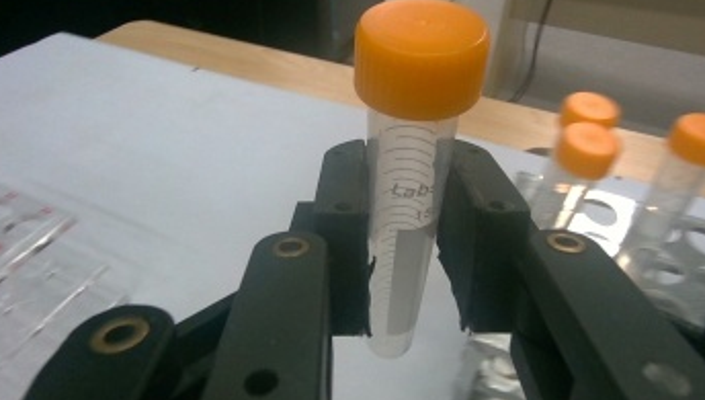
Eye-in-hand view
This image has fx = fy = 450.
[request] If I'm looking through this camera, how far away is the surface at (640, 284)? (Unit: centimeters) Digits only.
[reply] 17.2
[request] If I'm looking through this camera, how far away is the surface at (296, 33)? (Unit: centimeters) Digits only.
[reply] 148.7
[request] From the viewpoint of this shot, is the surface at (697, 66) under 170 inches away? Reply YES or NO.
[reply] YES
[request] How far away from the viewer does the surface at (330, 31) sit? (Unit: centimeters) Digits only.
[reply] 159.3
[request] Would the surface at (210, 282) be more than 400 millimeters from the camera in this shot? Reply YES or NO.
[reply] NO
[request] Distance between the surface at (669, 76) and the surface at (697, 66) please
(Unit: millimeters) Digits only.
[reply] 204
